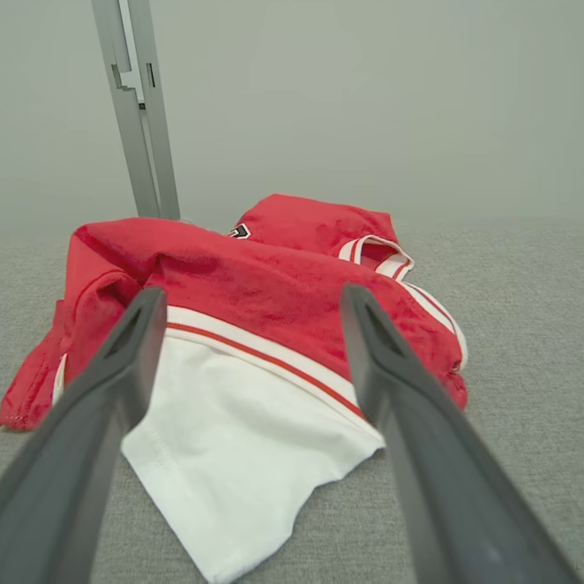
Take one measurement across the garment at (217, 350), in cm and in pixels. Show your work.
Physical size ≈ 18.8 cm
Opposite edges: (117, 220), (319, 483)
Apparent size = √((319 − 117)² + (483 − 220)²) = 332 px
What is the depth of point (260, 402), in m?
0.225
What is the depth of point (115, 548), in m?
0.189
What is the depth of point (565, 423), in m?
0.228
